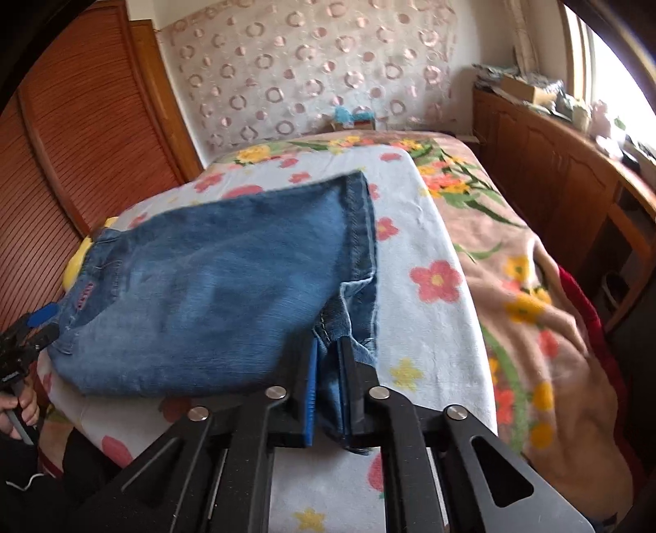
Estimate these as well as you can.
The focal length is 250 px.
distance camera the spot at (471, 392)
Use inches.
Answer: 5.4 in
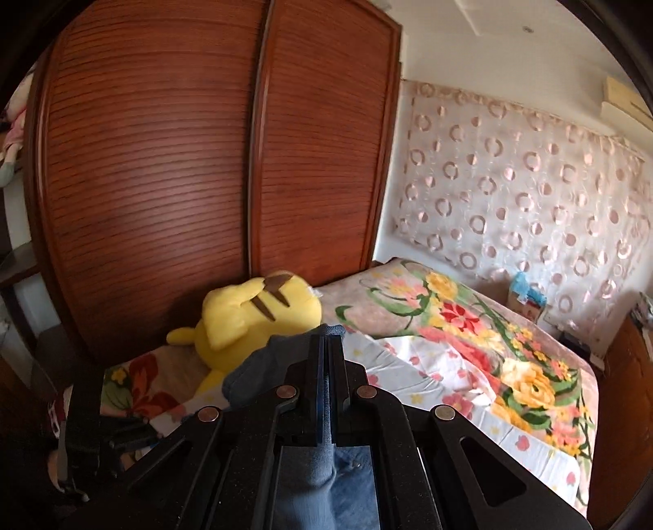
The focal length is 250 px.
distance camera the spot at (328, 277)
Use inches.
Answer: 47.8 in
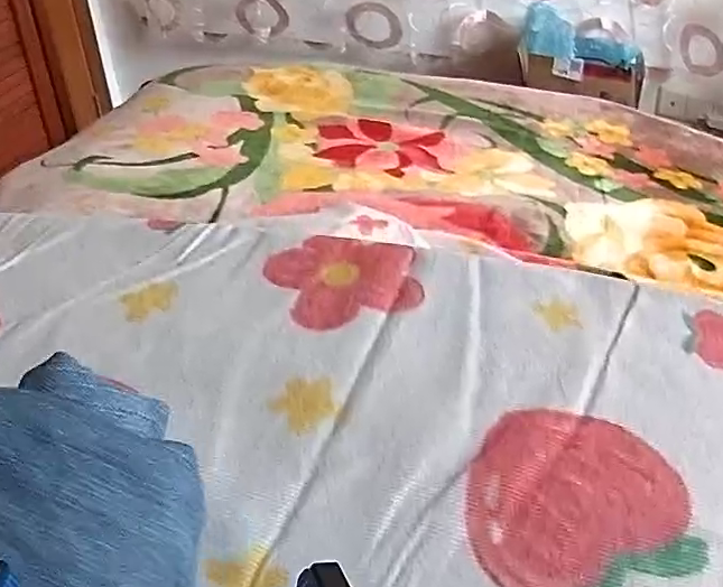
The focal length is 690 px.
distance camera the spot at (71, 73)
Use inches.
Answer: 47.3 in
